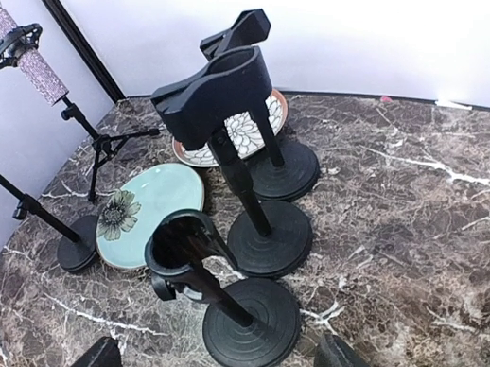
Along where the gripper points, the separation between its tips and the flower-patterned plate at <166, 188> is 41.6 centimetres.
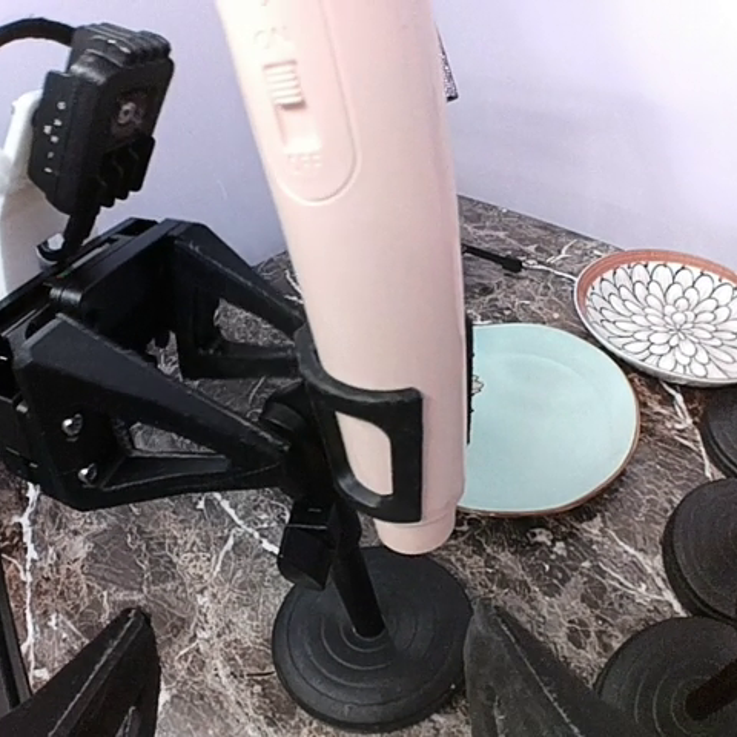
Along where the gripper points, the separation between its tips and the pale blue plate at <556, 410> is 25.2 centimetres.
